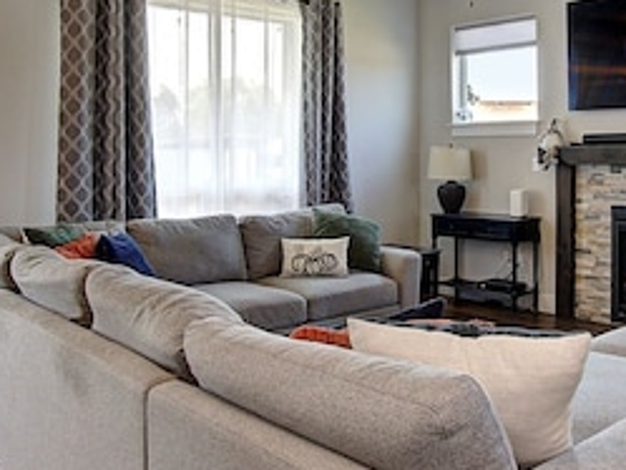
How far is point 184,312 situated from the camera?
191 cm

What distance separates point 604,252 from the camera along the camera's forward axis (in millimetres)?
5031

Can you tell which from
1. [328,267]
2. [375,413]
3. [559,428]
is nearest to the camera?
[375,413]

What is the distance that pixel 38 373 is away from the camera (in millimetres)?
2478

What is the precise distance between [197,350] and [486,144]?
4638mm

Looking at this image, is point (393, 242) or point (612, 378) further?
point (393, 242)

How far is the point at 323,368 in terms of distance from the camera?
142 centimetres

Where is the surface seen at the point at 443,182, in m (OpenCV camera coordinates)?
(1.20, -0.48, 6.31)

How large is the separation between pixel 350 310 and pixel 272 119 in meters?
1.80

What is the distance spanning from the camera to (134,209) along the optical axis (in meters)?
4.80

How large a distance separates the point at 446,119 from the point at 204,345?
4.92m

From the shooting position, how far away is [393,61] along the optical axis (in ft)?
20.5

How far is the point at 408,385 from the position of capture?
127 cm

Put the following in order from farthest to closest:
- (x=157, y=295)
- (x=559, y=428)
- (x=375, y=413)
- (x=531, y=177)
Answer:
(x=531, y=177), (x=157, y=295), (x=559, y=428), (x=375, y=413)

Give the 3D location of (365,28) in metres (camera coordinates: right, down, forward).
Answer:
(0.48, -1.78, 6.01)

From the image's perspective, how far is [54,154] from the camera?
460cm

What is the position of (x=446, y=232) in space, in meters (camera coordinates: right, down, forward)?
(1.12, -0.03, 5.83)

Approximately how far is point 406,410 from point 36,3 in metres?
4.10

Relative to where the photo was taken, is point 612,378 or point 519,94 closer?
point 612,378

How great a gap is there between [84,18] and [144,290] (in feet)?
9.74

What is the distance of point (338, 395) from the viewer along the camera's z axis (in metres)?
1.35

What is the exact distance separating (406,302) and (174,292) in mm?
2956
